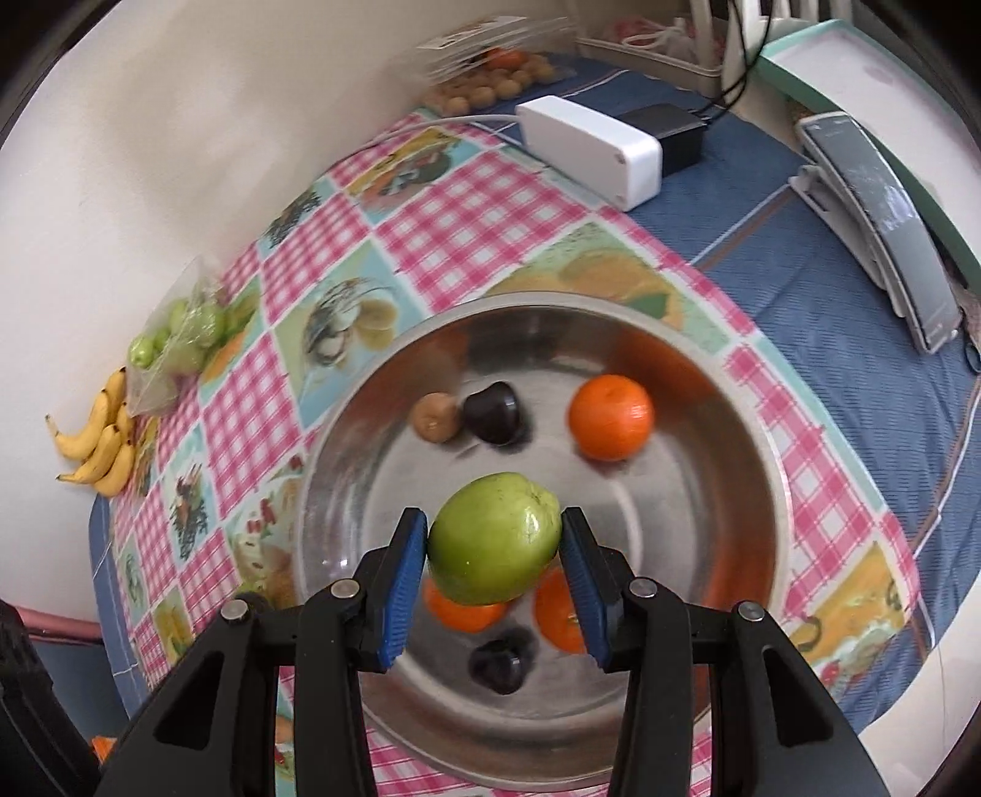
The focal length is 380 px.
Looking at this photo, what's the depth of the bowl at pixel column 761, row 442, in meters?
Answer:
0.117 meters.
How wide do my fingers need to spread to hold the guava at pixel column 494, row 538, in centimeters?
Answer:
I'd say 3.9 centimeters.
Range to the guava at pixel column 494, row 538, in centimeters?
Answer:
Approximately 10.0 centimeters.
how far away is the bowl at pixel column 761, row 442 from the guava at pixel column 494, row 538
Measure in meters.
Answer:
About 0.107 meters.
